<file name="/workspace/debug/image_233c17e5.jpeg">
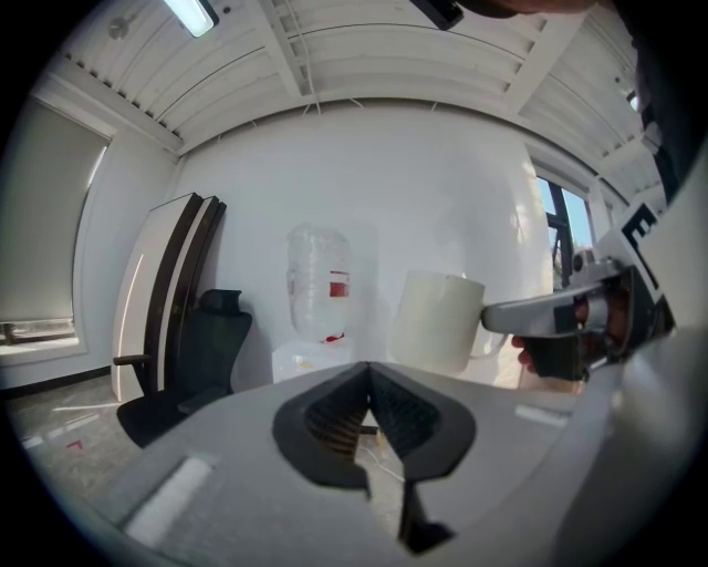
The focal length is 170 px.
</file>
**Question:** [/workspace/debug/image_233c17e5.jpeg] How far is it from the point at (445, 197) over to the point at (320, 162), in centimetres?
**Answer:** 94.2 centimetres

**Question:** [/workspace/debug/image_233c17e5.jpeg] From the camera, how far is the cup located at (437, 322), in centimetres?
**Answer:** 12.4 centimetres

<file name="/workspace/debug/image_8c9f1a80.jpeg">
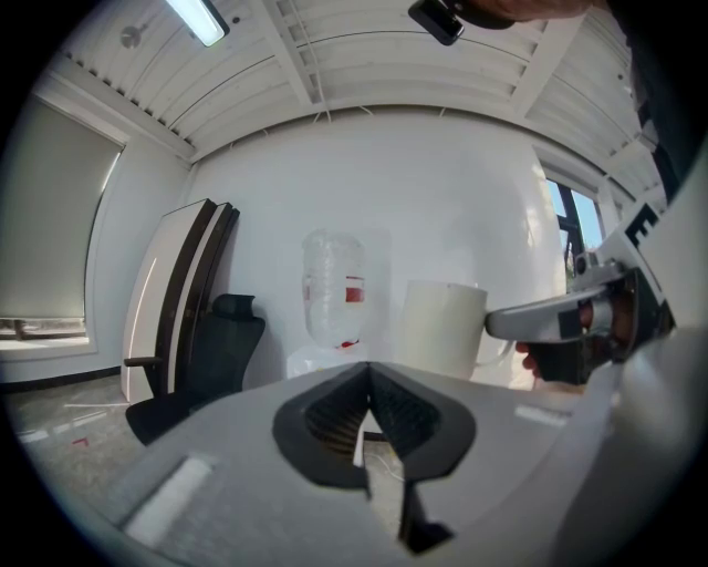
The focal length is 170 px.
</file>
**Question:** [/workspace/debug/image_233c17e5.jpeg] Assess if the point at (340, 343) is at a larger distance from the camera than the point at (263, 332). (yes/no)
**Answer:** No

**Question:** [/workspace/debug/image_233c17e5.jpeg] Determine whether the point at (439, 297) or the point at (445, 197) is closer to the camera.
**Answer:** The point at (439, 297)

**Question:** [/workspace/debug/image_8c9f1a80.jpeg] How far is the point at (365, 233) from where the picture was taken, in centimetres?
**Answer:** 103.7 centimetres

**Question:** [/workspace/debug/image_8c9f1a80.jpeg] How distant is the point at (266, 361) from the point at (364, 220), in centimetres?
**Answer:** 122.1 centimetres

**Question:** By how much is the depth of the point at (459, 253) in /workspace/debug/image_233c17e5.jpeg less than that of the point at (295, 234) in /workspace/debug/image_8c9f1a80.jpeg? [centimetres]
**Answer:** 15.9 centimetres

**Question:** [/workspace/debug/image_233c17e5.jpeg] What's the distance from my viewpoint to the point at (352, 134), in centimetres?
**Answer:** 108.2 centimetres

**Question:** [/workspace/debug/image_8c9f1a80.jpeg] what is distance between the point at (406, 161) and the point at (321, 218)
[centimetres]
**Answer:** 76.3 centimetres

